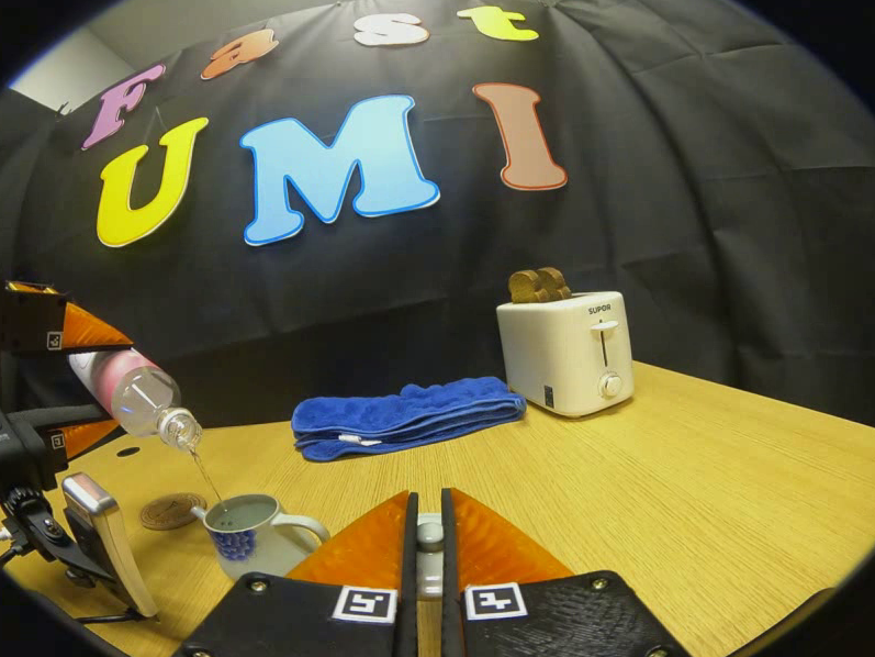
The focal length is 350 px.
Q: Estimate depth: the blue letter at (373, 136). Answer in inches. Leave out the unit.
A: 23.4
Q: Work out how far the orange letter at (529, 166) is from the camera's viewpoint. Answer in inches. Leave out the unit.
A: 24.6
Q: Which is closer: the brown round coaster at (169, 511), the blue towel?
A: brown round coaster
